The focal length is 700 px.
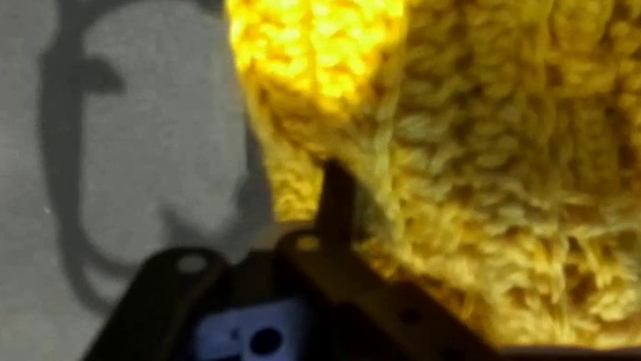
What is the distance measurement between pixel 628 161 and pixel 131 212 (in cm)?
13.5

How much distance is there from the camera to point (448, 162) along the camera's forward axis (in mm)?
133

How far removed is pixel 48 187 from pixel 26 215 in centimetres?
1.2

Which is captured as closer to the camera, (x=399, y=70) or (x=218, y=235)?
(x=399, y=70)

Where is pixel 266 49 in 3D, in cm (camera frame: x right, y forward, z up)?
(-1.0, 13.7, 2.6)

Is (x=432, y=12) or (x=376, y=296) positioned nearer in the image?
(x=376, y=296)

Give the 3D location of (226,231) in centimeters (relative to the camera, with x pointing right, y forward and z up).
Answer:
(-2.6, 20.0, -1.4)

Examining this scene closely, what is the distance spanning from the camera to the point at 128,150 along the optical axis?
0.197 meters

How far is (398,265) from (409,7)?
51 mm

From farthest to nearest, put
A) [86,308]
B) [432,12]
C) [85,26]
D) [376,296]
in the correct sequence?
[86,308]
[85,26]
[432,12]
[376,296]

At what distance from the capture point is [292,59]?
0.136 metres

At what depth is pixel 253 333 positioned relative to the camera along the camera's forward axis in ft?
0.385

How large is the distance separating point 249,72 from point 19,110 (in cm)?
9.0

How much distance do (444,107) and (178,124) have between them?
0.085 metres

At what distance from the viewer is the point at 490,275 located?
0.447 feet

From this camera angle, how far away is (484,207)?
13.3 centimetres

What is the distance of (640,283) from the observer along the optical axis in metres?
0.133

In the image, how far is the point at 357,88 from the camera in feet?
0.440

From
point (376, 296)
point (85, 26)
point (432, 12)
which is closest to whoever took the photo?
point (376, 296)

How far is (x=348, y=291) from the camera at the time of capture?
0.336ft

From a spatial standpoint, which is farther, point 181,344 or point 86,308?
point 86,308

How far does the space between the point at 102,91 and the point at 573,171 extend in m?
0.125

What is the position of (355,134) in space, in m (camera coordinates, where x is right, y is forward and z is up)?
(0.007, 0.137, 0.009)
